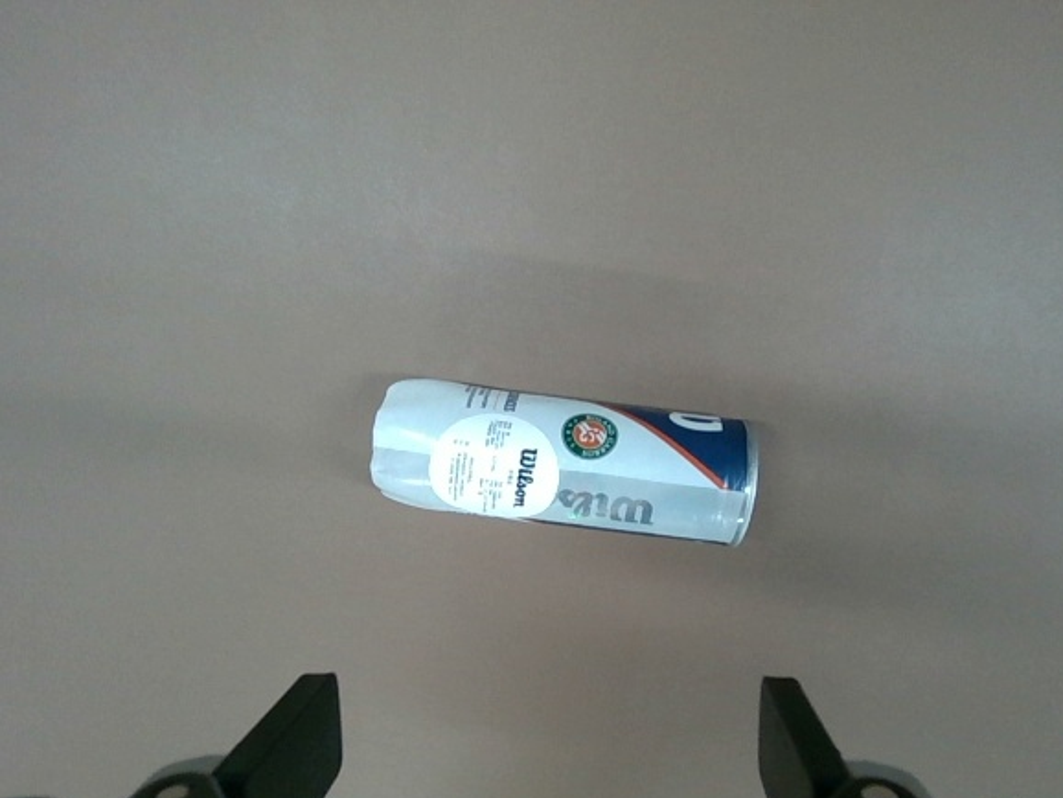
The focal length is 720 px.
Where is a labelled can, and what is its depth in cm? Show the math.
Pixel: (471, 449)
Endpoints: (374, 437), (754, 484)
Span in the image = sqrt((754 - 374)^2 + (484 - 437)^2) = 383 px
Physical span: about 20.8 cm
Distance from the camera = focal length * physical span / span in the image = 720 * 20.8 / 383 = 39.1 cm
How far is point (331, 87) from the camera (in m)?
0.409
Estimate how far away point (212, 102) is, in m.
0.410
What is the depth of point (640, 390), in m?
0.449
